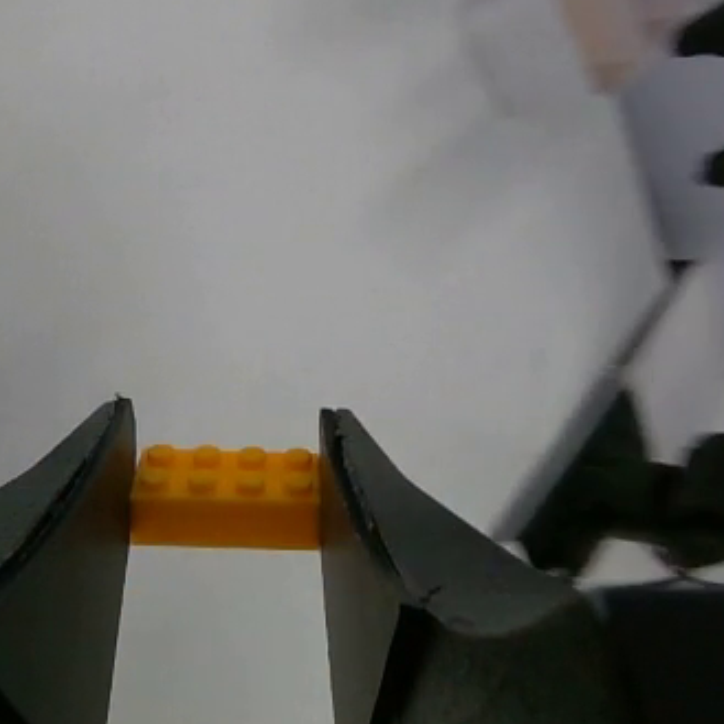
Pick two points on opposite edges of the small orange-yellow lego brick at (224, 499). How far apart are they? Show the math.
Physical span ≈ 1.7 cm
Endpoints: (223, 546), (227, 449)
Apparent span = √((227 − 223)² + (546 − 449)²) = 97 px
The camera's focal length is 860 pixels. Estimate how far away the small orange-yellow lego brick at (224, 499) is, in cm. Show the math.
Distance = focal length × physical span ÷ apparent span = 860 × 1.7 ÷ 97 = 15.1 cm
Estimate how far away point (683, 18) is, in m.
0.601
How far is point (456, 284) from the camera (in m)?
0.587
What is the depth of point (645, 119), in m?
0.769
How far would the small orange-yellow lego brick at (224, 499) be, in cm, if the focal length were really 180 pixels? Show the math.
Distance = focal length × physical span ÷ apparent span = 180 × 1.7 ÷ 97 = 3.2 cm
